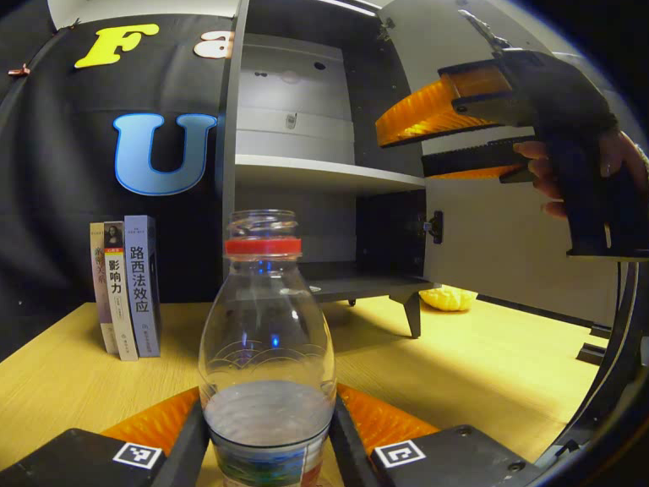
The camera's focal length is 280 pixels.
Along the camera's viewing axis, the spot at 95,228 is 29cm out.
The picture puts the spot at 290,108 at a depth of 63cm.
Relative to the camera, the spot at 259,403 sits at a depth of 8cm.
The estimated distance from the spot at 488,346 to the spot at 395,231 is 34cm.
